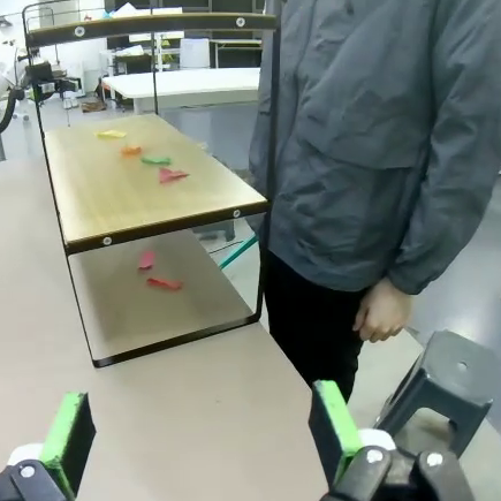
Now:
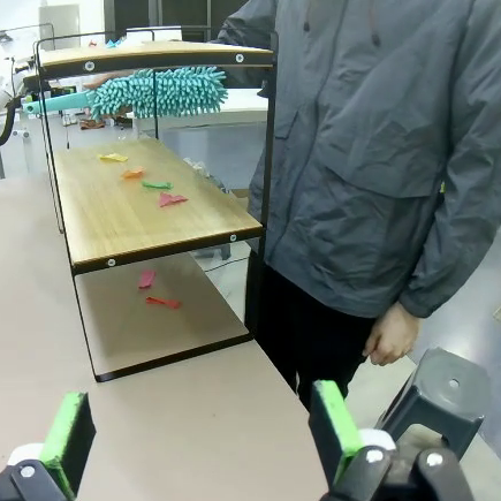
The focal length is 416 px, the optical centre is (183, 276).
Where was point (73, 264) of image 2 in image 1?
[66, 243]
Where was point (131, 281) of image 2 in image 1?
[131, 262]
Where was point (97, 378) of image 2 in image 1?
[95, 363]
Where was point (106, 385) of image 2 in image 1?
[105, 370]
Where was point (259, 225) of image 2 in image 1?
[264, 199]
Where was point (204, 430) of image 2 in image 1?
[208, 417]
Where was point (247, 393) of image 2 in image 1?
[252, 377]
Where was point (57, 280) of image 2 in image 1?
[56, 263]
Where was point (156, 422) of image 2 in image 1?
[157, 409]
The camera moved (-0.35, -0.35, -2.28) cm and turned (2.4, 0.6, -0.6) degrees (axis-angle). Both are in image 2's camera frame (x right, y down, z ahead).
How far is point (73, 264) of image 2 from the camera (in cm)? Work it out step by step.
Same point in image 1: (66, 243)
Lens distortion: small
Corrected for the turn = (66, 243) rotated by (-2.4, -0.6, 0.6) degrees = (62, 259)
Disparity in x = 62 − 73 = -11 px
Pixels from centre = 62 − 183 = -121 px
Depth = (focal length × move right − pixels from centre × move ahead) ÷ disparity = (416 × (-0.35) − (-121) × (-2.28)) ÷ (-11) = (-145.6 − 275.88) ÷ (-11) = -421.48 ÷ (-11) = 38.3 cm
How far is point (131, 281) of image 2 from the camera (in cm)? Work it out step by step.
Same point in image 1: (131, 262)
Lens distortion: small
Corrected for the turn = (131, 262) rotated by (-2.4, -0.6, 0.6) degrees = (127, 279)
Disparity in x = 127 − 131 = -4 px, too small to triangulate
Depth by eye ≈ 64.3 cm
